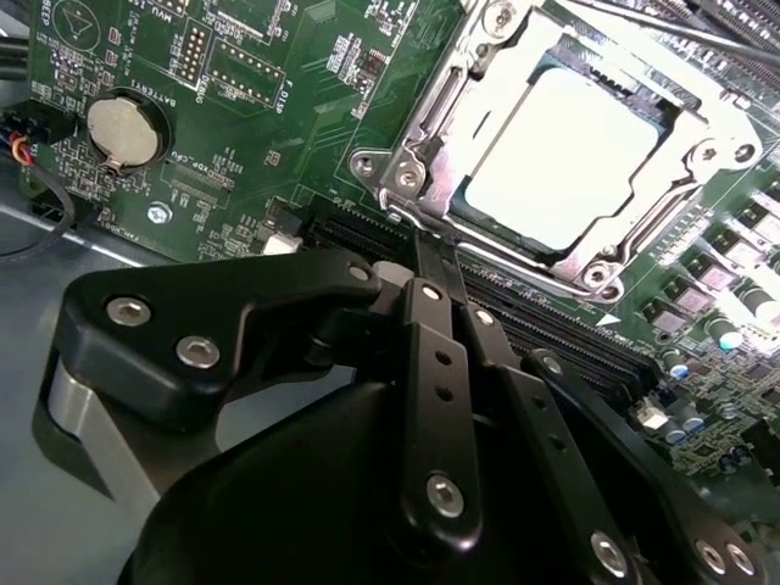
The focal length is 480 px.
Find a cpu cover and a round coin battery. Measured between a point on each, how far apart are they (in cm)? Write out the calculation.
Cpu cover: at (425, 117), depth ≈ 13.1 cm
Round coin battery: at (124, 129), depth ≈ 13.6 cm
Gap in the image plane ≈ 8.5 cm
Depth gap = 13.6 − 13.1 = 0.5 cm
Total distance = √(gap in the image plane² + depth gap²) = √(8.5² + 0.5²) = 8.5 cm
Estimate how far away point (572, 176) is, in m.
0.136
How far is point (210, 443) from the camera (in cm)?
7.1
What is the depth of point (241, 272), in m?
0.091
